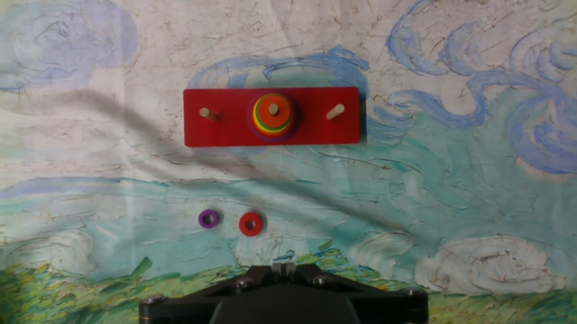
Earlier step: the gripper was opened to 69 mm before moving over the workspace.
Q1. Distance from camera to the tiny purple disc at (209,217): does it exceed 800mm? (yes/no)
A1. No

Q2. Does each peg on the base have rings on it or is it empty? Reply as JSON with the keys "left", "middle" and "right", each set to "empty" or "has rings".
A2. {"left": "empty", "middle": "has rings", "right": "empty"}

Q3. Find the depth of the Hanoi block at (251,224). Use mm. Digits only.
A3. 422

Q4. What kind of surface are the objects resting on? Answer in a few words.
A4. A cloth with a painted, swirling landscape design

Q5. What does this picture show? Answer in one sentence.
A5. A red base with three pegs holds a stack of colourful rings on its middle peg, while a purple ring and a red ring lie loose nearby, with a dark gripper at the bottom edge.

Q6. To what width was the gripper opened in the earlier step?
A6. The gripper was opened to 69 mm.

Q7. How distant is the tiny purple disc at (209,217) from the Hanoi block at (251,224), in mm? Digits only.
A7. 43

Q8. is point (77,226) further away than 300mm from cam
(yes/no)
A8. Yes

